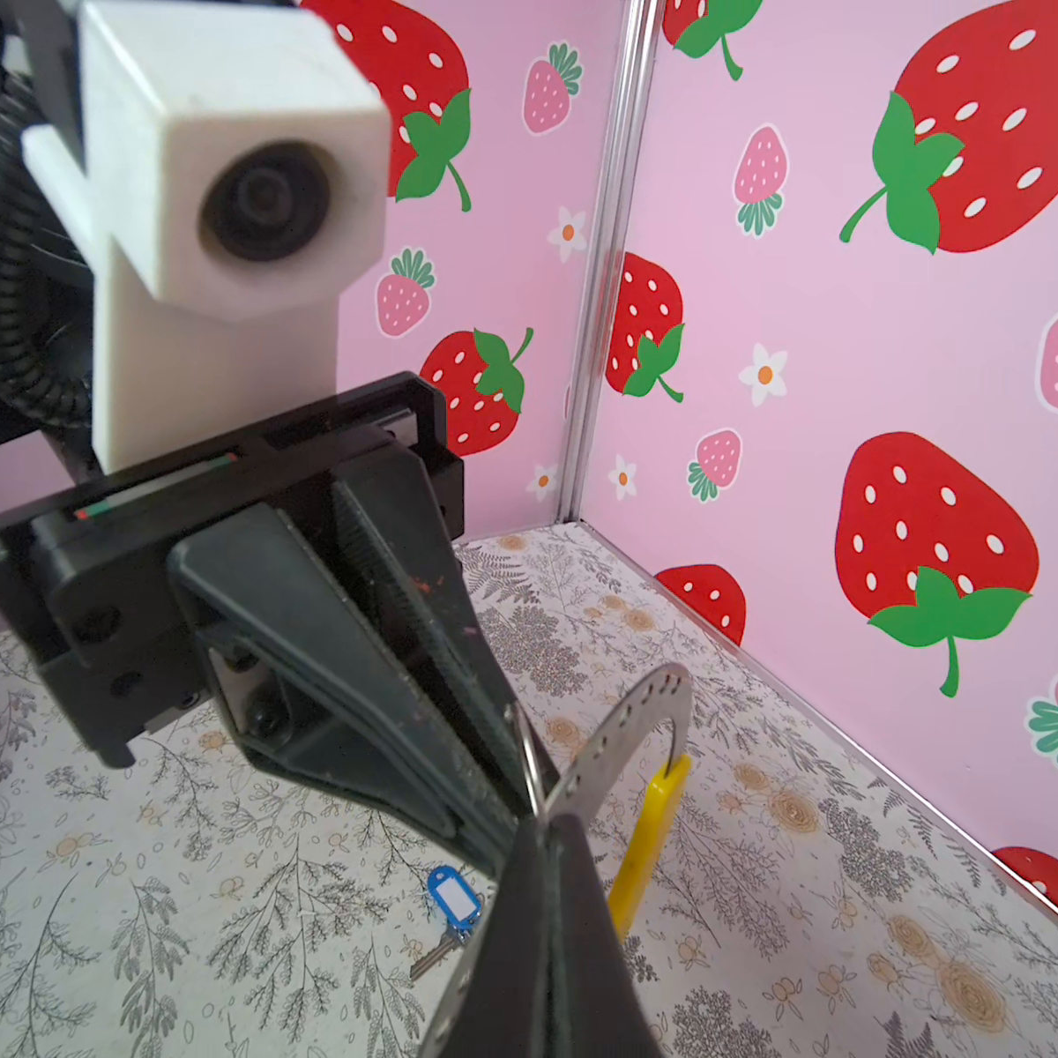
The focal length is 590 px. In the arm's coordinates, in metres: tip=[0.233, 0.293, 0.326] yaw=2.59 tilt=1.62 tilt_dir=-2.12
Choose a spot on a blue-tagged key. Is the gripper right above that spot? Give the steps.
Blue-tagged key: at (456, 902)
Going straight down, the gripper lands: below the image
Gap right in the image: about -0.012 m
Gap up in the image: about 0.201 m
Image right, in the arm's axes = (cos(yaw), sin(yaw)) = (cos(2.59), sin(2.59)) = (-0.852, 0.524)
Image up, in the arm's axes = (-sin(yaw), cos(yaw)) = (-0.524, -0.852)
Move = gap right * image right + gap up * image up = -0.012 * (-0.852, 0.524) + 0.201 * (-0.524, -0.852) = (-0.095, -0.178) m
New position = tip + move = (0.233, 0.293) + (-0.095, -0.178) = (0.138, 0.115) m
Length of the move = sqrt((-0.095)^2 + (-0.178)^2) = 0.202 m
Lined up (within 0.02 m)? 0.202 >= 0.02, so no
